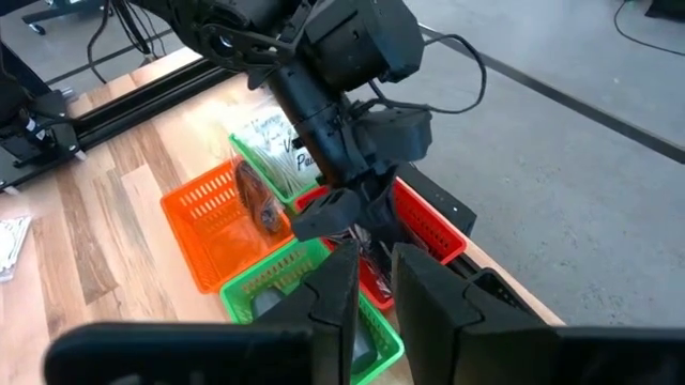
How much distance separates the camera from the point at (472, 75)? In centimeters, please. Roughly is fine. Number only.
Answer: 184
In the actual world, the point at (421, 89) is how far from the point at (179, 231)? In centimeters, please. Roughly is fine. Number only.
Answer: 166
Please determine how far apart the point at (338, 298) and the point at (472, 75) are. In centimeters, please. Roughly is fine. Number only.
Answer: 201
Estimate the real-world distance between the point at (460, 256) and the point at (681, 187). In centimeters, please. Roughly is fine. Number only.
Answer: 151
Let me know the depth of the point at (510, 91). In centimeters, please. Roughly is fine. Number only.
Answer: 173
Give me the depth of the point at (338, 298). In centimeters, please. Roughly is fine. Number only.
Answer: 7
